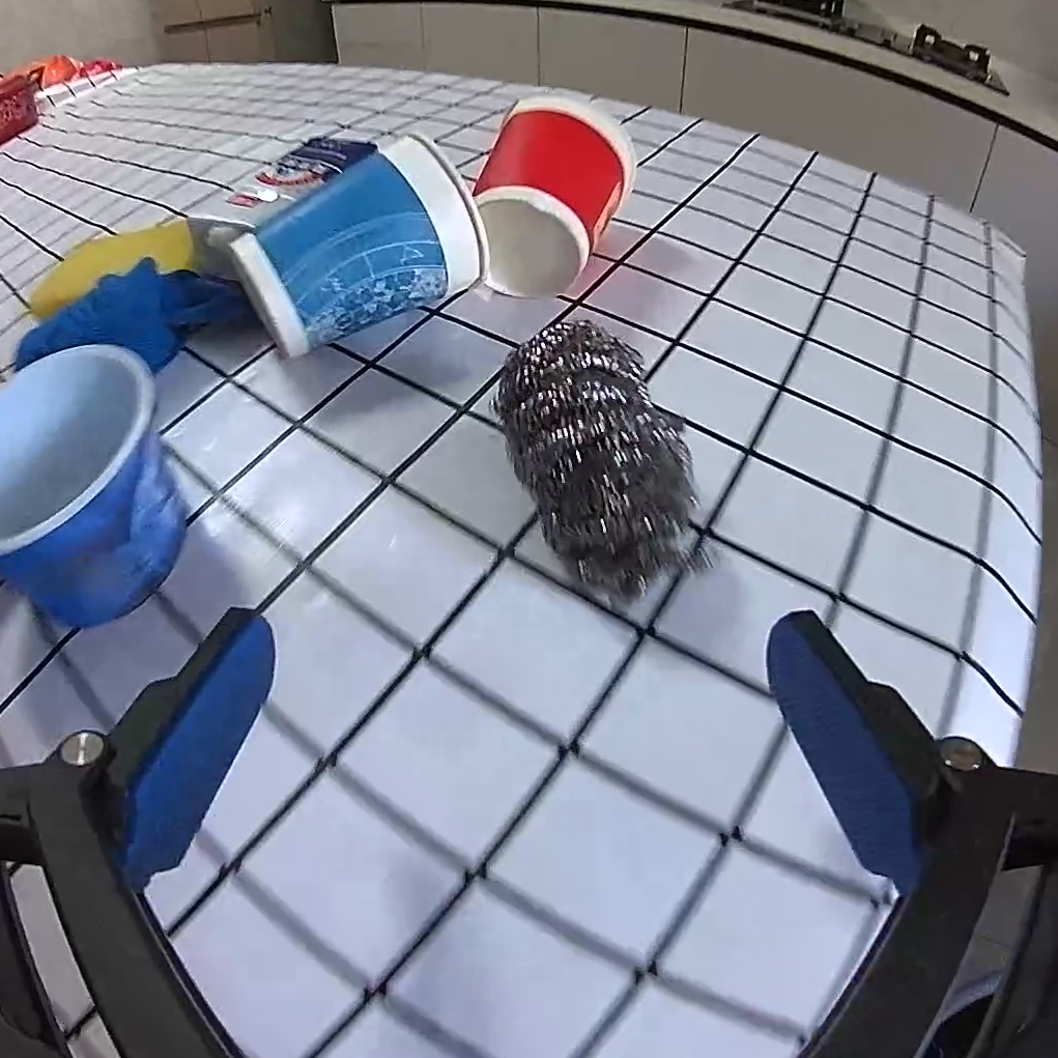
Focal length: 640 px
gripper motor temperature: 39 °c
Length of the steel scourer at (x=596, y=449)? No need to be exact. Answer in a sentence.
From one end to the other, the steel scourer at (x=596, y=449) is roughly 7 cm.
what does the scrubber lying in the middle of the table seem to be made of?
it looks like it's made of curly metal wire.
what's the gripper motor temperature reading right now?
39 °c
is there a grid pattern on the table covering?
yes, it's white with a grid of dark lines.
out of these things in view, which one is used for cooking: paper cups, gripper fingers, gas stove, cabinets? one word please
stove
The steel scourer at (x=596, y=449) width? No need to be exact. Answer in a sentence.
The real-world width of the steel scourer at (x=596, y=449) is close to 4 cm.
